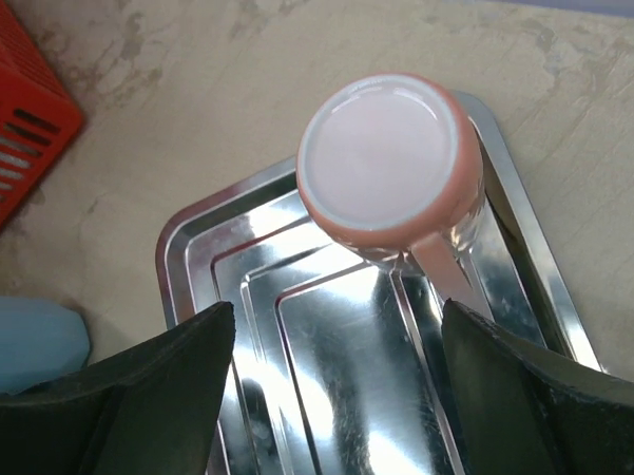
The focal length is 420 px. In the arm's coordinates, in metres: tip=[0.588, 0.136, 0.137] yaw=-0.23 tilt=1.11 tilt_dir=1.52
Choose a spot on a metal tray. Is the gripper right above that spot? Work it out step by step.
Metal tray: pixel (338, 414)
Where the gripper would land: (403, 324)
Error right in the image ≈ -0.045 m
Error up in the image ≈ -0.055 m
Image right, in the arm's axes = (cos(yaw), sin(yaw)) = (cos(-0.23), sin(-0.23)) = (0.974, -0.228)
Image up, in the arm's axes = (-sin(yaw), cos(yaw)) = (0.228, 0.974)
Move = error right × image right + error up × image up = -0.045 × (0.974, -0.228) + (-0.055) × (0.228, 0.974) = (-0.056, -0.043) m
New position = tip + move = (0.588, 0.136) + (-0.056, -0.043) = (0.532, 0.093) m
Length of the move = √((-0.056)² + (-0.043)²) = 0.071 m
Lined up (within 0.02 m)? 0.071 ≥ 0.02, so no
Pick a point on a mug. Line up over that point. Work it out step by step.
Mug: pixel (389, 158)
Where the gripper would land: (403, 324)
Error right in the image ≈ 0.016 m, ignoring height (the point only appears left of the landing spot because of the viewpoint)
Error up in the image ≈ 0.064 m
Image right, in the arm's axes = (cos(yaw), sin(yaw)) = (cos(-0.23), sin(-0.23)) = (0.974, -0.228)
Image up, in the arm's axes = (-sin(yaw), cos(yaw)) = (0.228, 0.974)
Move = error right × image right + error up × image up = 0.016 × (0.974, -0.228) + 0.064 × (0.228, 0.974) = (0.030, 0.059) m
New position = tip + move = (0.588, 0.136) + (0.030, 0.059) = (0.618, 0.195) m
Length of the move = √(0.030² + 0.059²) = 0.066 m
Lined up to begin with (within 0.02 m)? 0.066 ≥ 0.02, so no
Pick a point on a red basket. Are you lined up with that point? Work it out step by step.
Red basket: pixel (38, 118)
Where the gripper would land: (403, 324)
Error right in the image ≈ -0.293 m
Error up in the image ≈ 0.173 m
Image right, in the arm's axes = (cos(yaw), sin(yaw)) = (cos(-0.23), sin(-0.23)) = (0.974, -0.228)
Image up, in the arm's axes = (-sin(yaw), cos(yaw)) = (0.228, 0.974)
Move = error right × image right + error up × image up = -0.293 × (0.974, -0.228) + 0.173 × (0.228, 0.974) = (-0.246, 0.235) m
New position = tip + move = (0.588, 0.136) + (-0.246, 0.235) = (0.342, 0.371) m
Length of the move = √((-0.246)² + 0.235²) = 0.340 m
Lined up (within 0.02 m)? 0.340 ≥ 0.02, so no
